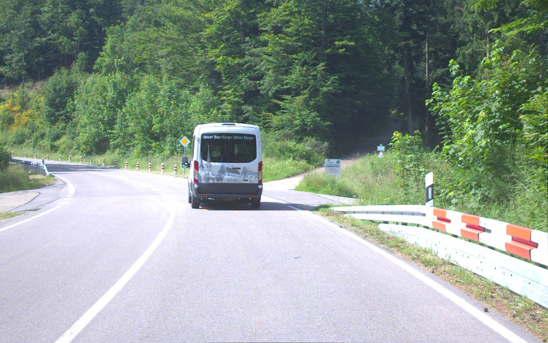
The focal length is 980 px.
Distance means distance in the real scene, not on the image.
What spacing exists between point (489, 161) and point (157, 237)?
21.3 ft

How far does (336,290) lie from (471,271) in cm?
209

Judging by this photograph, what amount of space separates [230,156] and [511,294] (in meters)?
16.8

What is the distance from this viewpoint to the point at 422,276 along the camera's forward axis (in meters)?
12.3

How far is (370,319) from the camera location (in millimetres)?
9136

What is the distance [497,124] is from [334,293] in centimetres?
887

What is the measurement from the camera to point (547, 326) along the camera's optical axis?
868 cm

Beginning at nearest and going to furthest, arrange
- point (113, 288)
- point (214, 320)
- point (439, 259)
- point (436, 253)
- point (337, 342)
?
1. point (337, 342)
2. point (214, 320)
3. point (113, 288)
4. point (439, 259)
5. point (436, 253)

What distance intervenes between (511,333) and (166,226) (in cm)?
1288

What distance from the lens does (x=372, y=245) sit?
1667 centimetres

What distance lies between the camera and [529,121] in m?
19.4

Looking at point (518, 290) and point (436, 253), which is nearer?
point (518, 290)

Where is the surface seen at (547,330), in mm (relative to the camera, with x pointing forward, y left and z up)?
(8365, -2351, -1379)

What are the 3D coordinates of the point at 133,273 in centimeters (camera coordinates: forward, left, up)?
(1260, 178, -135)

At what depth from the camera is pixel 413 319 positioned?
9.09m

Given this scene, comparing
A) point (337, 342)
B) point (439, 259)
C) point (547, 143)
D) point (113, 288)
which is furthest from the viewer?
point (547, 143)

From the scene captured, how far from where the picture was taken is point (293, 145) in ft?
256

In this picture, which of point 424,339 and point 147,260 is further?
point 147,260

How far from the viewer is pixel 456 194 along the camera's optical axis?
2241cm

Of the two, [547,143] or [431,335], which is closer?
[431,335]

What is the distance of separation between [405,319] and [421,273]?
360cm

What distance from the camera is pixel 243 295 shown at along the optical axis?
1060cm

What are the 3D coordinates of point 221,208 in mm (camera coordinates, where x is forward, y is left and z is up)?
(27629, 1447, -1143)
